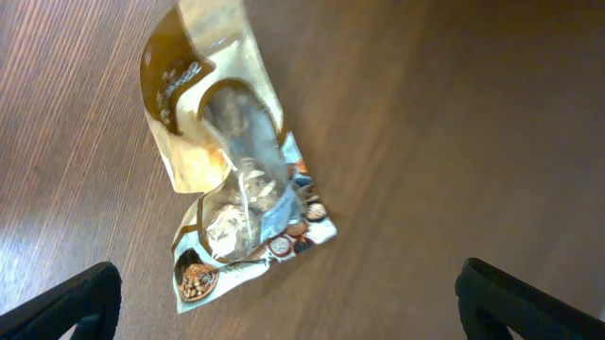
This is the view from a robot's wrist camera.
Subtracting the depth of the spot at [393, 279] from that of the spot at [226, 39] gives -10 cm.
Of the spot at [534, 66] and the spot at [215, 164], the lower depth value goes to the spot at [215, 164].
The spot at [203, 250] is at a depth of 21 cm.
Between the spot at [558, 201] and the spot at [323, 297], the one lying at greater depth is the spot at [558, 201].
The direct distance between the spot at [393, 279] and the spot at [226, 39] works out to 28 cm.
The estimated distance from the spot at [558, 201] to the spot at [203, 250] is 40 cm.
